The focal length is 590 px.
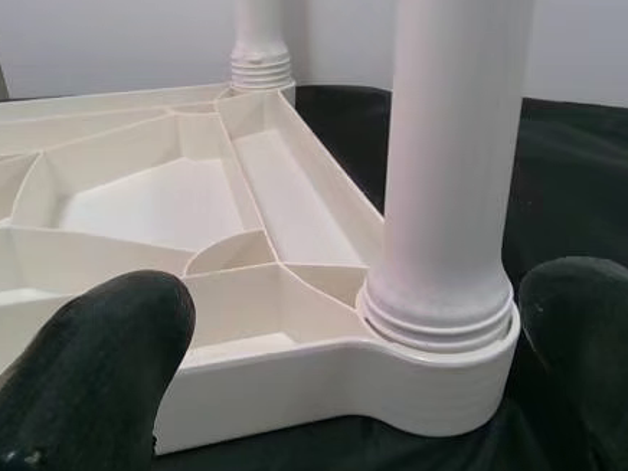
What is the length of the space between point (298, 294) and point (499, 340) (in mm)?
72

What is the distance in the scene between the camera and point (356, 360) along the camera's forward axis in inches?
7.22

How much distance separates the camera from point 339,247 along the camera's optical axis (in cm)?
29.3

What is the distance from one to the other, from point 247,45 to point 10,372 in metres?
0.433

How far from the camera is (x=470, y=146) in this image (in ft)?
0.511

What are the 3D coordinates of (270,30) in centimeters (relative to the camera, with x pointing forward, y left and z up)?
(46.1, 3.5, 16.3)

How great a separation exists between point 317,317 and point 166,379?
0.410ft

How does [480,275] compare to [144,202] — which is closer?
[480,275]

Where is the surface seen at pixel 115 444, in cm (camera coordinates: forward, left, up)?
(6.9, 2.3, -2.5)

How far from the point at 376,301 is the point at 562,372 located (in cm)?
9.7

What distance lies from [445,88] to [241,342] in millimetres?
124

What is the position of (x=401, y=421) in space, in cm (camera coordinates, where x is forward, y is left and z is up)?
(18.9, -2.8, -6.0)

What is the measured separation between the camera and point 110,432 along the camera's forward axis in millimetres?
68

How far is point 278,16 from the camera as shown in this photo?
46.5 cm

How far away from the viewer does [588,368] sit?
0.272ft

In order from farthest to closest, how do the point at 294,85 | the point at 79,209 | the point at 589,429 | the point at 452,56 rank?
the point at 294,85
the point at 79,209
the point at 452,56
the point at 589,429

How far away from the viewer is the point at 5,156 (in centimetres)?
34.2

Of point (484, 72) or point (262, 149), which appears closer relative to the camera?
point (484, 72)

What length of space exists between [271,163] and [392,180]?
23.0cm

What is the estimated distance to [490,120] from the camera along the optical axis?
15.4cm

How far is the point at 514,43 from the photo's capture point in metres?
0.149

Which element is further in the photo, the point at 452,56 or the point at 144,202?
the point at 144,202

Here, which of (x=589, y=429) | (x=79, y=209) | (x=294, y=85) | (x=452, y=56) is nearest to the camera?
(x=589, y=429)
